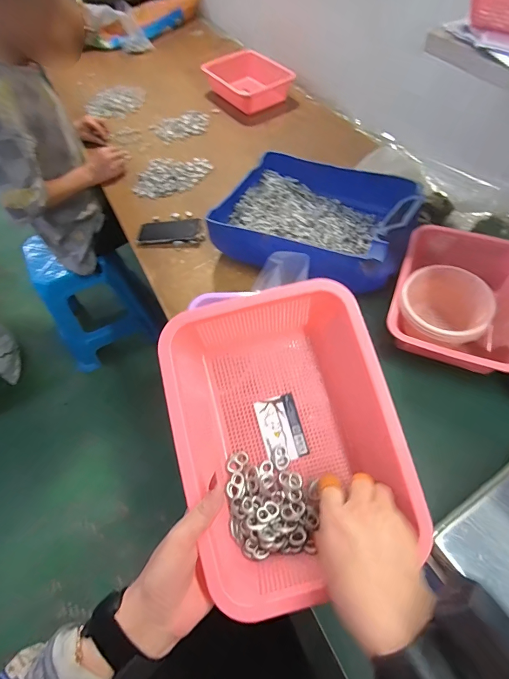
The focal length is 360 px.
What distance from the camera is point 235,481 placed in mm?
374

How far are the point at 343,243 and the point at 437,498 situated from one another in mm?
555

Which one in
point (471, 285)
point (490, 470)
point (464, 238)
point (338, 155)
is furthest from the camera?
point (338, 155)

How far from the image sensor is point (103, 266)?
1333 mm

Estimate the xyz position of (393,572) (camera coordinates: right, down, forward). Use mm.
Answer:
(95, 159, 249)

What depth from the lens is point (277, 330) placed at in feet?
1.37

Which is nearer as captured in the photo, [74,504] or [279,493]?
[279,493]

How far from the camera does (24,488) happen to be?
147.2cm

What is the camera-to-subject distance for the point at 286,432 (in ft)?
1.28

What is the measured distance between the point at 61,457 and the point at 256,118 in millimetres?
1488

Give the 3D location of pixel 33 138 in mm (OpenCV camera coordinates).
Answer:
(-525, -476, 865)

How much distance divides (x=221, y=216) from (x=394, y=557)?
2.471 ft

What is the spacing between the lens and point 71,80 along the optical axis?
143.7 centimetres

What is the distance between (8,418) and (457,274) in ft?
5.58

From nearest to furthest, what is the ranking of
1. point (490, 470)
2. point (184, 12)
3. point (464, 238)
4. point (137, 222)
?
point (490, 470) → point (464, 238) → point (137, 222) → point (184, 12)

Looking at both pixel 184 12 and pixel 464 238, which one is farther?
pixel 184 12

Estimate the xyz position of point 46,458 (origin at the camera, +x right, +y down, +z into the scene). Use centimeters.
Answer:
(-85.9, 49.1, 150.3)

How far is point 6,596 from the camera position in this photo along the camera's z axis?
50.87 inches

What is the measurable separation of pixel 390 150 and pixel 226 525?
1115 millimetres

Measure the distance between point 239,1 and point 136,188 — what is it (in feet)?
3.86

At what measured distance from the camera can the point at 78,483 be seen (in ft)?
4.76

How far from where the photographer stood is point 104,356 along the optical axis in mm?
1510

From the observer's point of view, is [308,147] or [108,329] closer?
[308,147]
